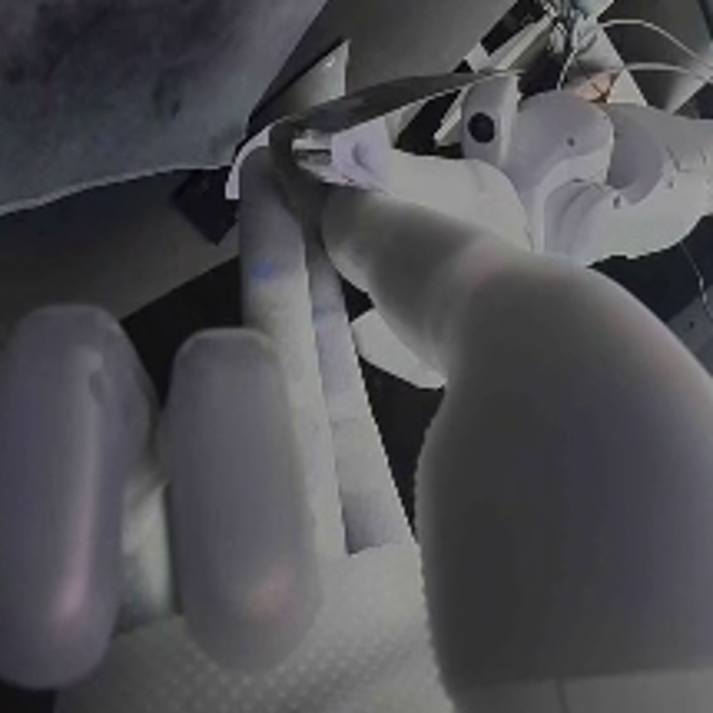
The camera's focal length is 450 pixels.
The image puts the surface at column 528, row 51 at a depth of 139.2 centimetres.
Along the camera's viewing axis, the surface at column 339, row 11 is 28.7 centimetres out.
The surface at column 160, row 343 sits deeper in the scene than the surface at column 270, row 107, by 44.1 centimetres.
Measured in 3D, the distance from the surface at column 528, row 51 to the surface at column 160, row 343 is 144.7 centimetres.
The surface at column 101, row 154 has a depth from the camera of 20.7 centimetres.
